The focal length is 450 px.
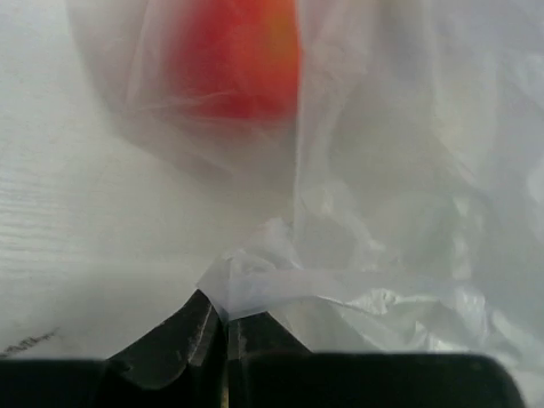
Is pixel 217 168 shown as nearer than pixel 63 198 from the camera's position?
No

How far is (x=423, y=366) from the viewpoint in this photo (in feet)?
0.11

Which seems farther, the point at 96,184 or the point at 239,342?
the point at 96,184

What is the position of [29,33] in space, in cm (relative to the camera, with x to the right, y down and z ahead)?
(-11.3, -7.9, 20.5)

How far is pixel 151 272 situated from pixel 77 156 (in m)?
0.07

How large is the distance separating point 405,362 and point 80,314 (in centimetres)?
19.7

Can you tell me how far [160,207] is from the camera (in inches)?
9.22

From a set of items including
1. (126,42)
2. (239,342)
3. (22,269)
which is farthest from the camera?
(126,42)

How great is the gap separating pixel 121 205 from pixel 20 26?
0.307 feet

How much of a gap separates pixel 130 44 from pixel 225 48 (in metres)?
0.06

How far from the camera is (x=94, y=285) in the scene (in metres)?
0.21

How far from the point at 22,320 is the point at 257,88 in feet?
0.61

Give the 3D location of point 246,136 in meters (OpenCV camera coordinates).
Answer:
(-0.016, -0.041, 0.279)

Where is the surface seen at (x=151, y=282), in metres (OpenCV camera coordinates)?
(-0.062, 0.040, 0.224)

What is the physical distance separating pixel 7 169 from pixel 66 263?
0.05m

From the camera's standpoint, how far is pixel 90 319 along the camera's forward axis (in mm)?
202

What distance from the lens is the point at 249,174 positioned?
27.8 cm

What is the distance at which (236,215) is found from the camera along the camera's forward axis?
0.27 m

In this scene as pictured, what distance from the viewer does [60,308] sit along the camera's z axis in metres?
0.20

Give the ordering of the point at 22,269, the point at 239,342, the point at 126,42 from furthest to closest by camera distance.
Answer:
the point at 126,42, the point at 22,269, the point at 239,342

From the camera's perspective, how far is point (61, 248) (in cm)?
19.9

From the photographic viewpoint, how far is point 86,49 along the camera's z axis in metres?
0.22

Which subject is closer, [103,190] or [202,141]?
[103,190]
